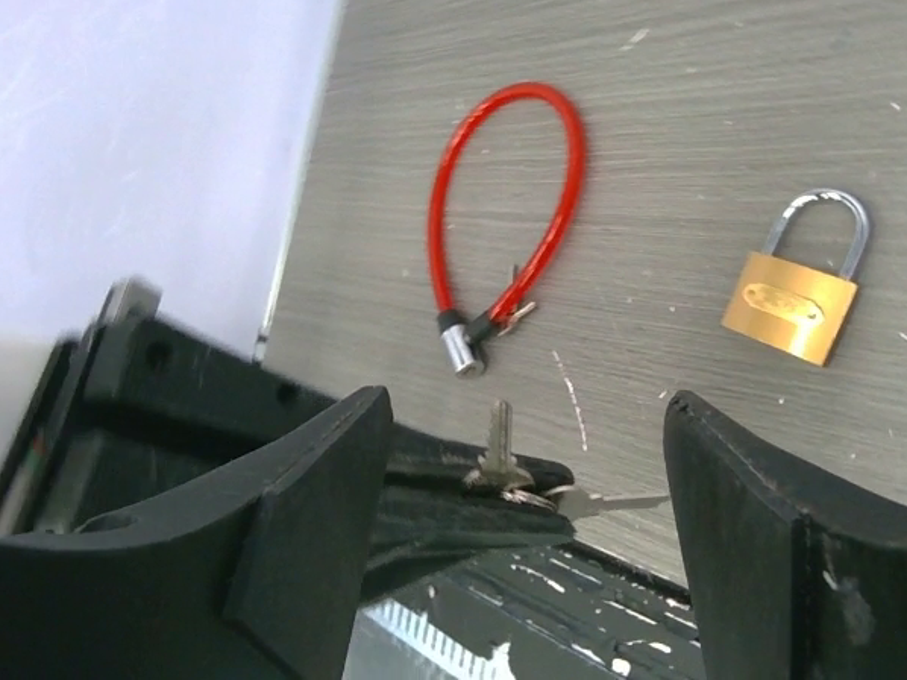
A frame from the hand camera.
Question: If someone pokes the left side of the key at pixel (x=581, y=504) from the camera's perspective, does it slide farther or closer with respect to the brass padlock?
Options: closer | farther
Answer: closer

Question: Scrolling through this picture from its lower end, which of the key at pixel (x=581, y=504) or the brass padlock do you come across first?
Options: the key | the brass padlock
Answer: the key

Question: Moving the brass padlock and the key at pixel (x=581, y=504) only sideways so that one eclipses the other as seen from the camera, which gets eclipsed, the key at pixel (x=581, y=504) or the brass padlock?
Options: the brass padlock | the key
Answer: the brass padlock

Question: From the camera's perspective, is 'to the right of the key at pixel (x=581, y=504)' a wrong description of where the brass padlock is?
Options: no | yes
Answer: no

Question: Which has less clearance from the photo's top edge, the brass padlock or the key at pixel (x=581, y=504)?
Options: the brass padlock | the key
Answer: the brass padlock

